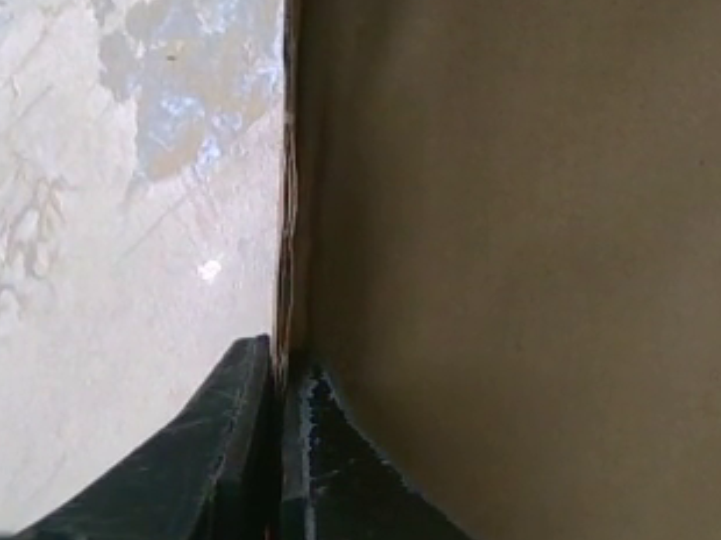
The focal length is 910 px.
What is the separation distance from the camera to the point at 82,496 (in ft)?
0.282

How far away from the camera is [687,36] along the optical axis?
16.3 centimetres

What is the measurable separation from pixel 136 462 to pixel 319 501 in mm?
22

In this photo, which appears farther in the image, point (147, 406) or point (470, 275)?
point (147, 406)

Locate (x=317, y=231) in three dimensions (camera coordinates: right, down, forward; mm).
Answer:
(-8, -7, 172)

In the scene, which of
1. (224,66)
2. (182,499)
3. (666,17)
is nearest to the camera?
(182,499)

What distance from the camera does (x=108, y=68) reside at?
0.840 ft

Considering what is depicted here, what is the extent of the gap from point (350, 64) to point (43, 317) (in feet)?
0.515

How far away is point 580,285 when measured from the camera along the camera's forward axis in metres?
0.172

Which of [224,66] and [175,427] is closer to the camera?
[175,427]

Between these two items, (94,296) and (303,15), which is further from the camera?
(94,296)

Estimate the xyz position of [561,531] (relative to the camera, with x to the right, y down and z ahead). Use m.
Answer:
(0.039, 0.051, 0.181)

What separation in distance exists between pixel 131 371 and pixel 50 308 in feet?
0.116

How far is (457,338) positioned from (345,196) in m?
0.034

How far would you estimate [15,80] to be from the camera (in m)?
0.272

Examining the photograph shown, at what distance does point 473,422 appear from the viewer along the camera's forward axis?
0.582ft

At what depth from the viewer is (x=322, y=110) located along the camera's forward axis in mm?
169

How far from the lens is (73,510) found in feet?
0.269

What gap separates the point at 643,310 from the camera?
17.2 cm

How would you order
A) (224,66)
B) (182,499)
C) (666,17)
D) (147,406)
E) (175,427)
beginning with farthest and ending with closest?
(147,406) > (224,66) > (666,17) > (175,427) > (182,499)

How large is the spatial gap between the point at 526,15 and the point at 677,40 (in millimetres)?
28

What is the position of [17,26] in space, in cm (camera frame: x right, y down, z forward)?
(-10.5, -7.4, 26.9)
